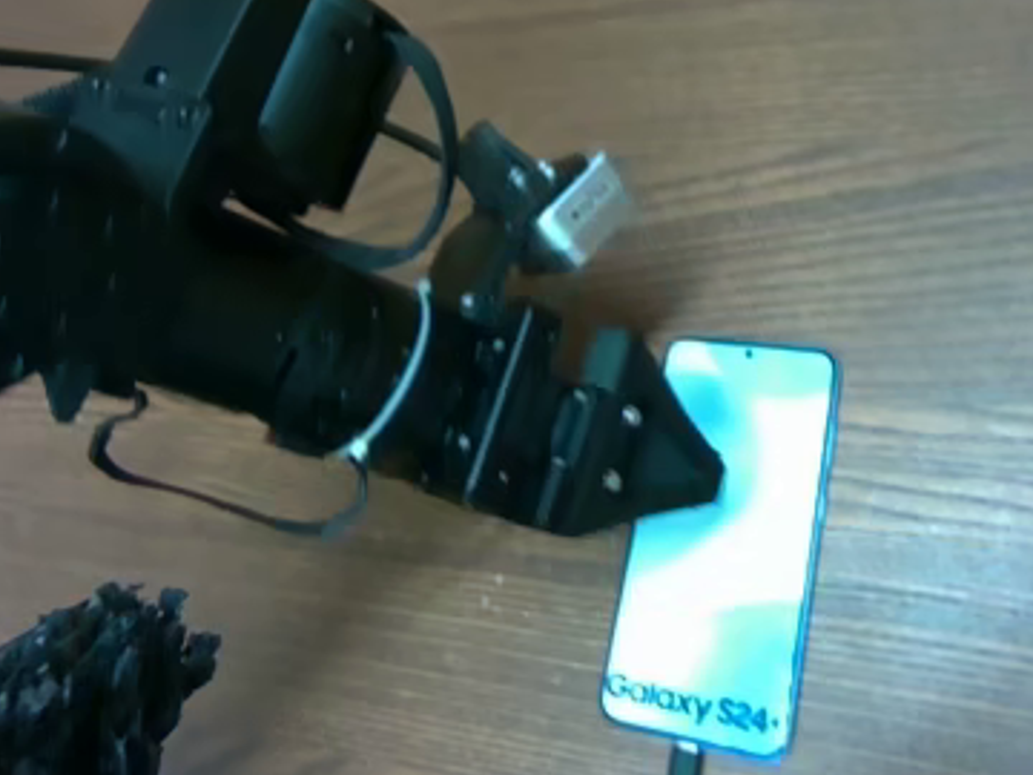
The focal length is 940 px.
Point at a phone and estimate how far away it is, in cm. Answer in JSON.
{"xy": [710, 632], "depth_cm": 36.0}
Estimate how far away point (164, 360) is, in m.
0.23
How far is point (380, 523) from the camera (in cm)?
42.7
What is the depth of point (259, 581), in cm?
43.7
